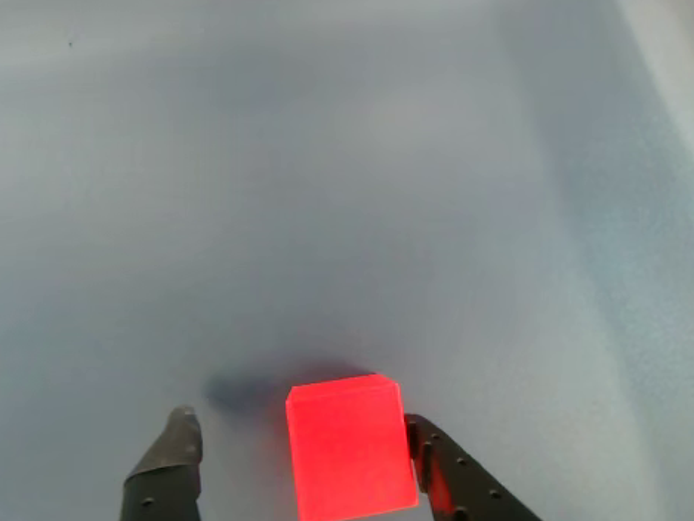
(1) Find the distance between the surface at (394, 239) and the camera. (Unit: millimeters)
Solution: 163 millimeters
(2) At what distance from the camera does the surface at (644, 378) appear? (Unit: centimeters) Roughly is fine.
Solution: 16 centimeters
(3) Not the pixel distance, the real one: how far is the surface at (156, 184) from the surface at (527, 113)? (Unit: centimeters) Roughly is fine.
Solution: 17 centimeters
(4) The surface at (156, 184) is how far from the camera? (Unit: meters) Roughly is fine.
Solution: 0.16 meters
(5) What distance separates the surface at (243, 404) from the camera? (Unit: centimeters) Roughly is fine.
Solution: 14 centimeters
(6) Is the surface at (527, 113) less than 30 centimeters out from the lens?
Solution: Yes
